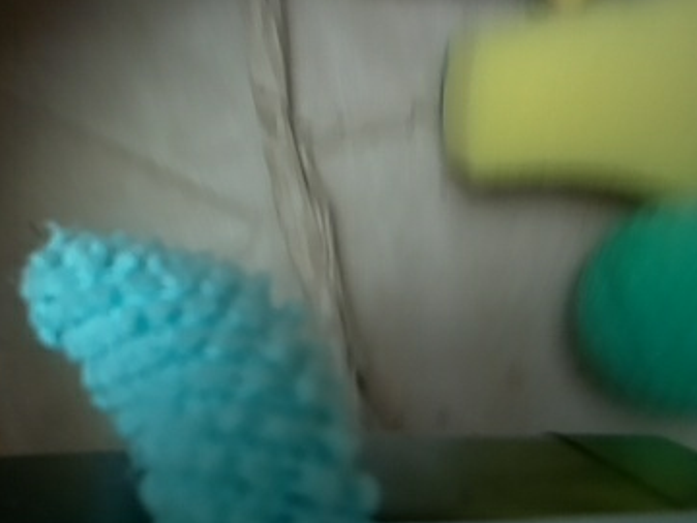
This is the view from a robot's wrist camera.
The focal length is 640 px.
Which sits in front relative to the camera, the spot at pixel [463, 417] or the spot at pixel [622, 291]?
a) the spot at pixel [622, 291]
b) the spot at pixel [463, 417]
a
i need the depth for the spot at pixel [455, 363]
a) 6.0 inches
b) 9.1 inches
a
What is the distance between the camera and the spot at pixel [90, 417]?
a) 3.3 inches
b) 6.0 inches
b
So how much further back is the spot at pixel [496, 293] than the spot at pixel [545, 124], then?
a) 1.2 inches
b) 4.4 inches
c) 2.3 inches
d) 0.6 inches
a
